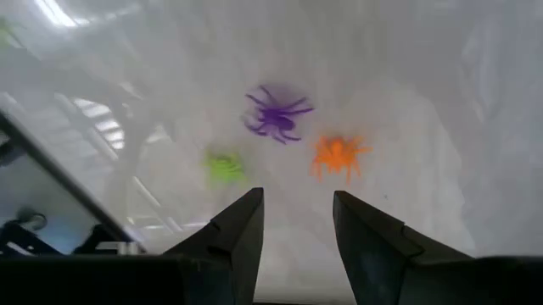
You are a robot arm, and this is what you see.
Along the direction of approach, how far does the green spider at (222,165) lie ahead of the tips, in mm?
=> 69 mm.
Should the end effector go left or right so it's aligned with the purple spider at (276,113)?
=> Left.
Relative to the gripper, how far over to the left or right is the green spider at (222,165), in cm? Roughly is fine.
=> 5 cm left.
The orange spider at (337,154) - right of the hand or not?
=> Yes.
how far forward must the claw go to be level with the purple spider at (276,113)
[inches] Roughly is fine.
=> 2 in.
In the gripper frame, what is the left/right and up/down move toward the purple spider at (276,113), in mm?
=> 11 mm left, 23 mm up.
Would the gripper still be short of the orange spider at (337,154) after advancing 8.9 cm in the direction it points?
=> No.
